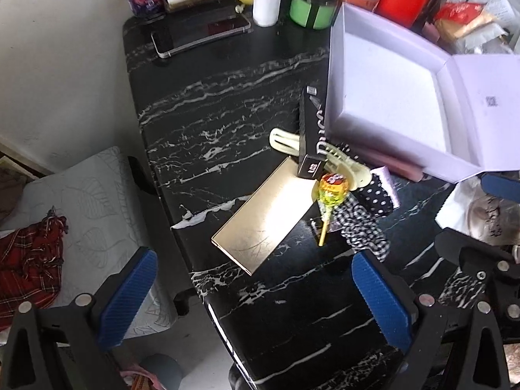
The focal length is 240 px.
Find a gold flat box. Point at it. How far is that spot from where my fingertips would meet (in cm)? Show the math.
Where the fingertips would meet: at (252, 242), depth ≈ 13.1 cm
Gold flat box: at (263, 218), depth ≈ 19.4 cm
Forward = object depth - fingertip depth = 19.4 - 13.1 = 6.3 cm
Right of the fingertips ≈ 0.9 cm
Down from the fingertips ≈ -0.3 cm
Total distance = sqrt(forward^2 + right^2 + down^2) = sqrt(6.3^2 + 0.9^2 + (-0.3)^2) = 6.4 cm
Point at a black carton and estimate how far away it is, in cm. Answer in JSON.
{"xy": [311, 133], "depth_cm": 20.3}
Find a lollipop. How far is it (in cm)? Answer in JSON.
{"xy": [333, 189], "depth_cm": 18.1}
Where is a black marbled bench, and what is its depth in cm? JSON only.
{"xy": [223, 104], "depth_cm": 26.8}
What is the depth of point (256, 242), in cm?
18.8
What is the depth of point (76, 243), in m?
0.47
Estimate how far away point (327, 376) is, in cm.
18.4
